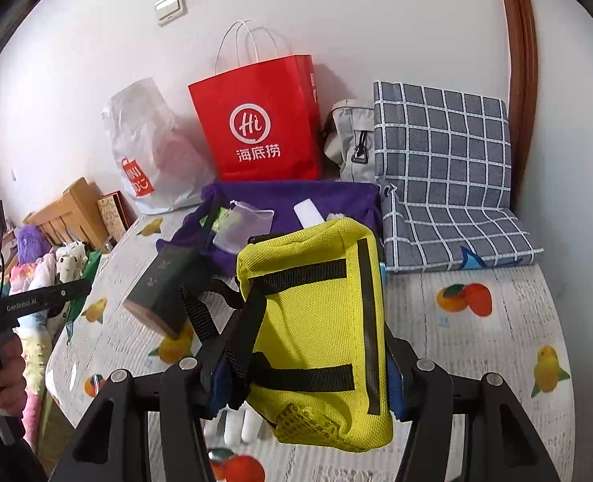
What distance is the yellow pouch at <322, 333> from the camera at?
Options: 0.096 metres | 0.241 metres | 0.152 metres
0.096 metres
The yellow pouch at <322, 333> from the spot at pixel <248, 137>, distance?
Options: 0.637 metres | 0.451 metres | 0.319 metres | 0.900 metres
0.451 metres
What's farther from the viewpoint: the spot at pixel <397, 404> or the spot at pixel <180, 101>?
Options: the spot at pixel <397, 404> | the spot at pixel <180, 101>
the spot at pixel <180, 101>
In this picture, how far from the camera is the spot at pixel <191, 74>?
Options: 0.474 metres | 0.329 metres
0.474 metres
Determine the distance from the spot at pixel <225, 353> to the spot at pixel <397, 404>.
Options: 0.062 metres | 0.029 metres
0.062 metres
